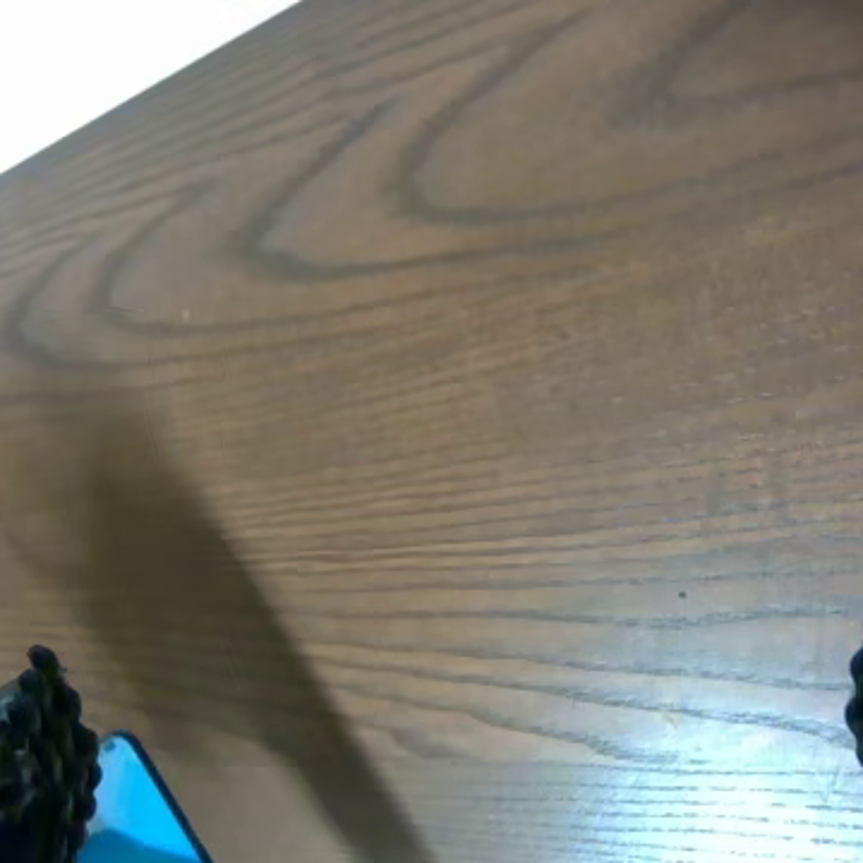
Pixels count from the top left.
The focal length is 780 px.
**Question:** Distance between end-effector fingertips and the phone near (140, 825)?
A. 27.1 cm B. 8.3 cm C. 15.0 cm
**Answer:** A.

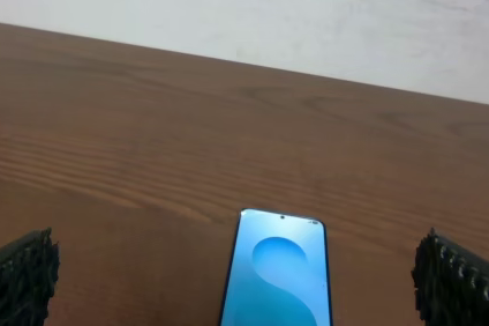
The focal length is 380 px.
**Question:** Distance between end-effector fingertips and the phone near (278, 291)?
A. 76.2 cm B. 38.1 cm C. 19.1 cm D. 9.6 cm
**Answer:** C.

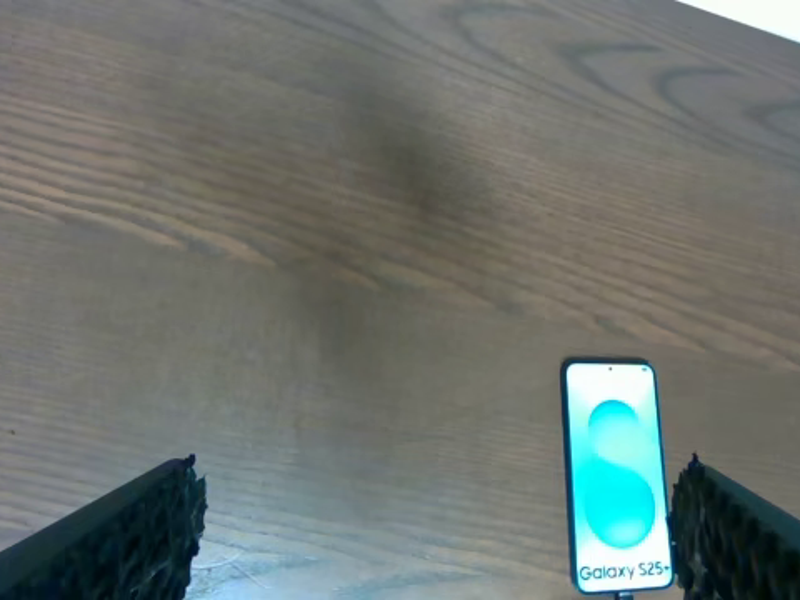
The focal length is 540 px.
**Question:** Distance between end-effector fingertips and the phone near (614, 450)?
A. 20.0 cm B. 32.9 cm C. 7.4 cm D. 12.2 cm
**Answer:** B.

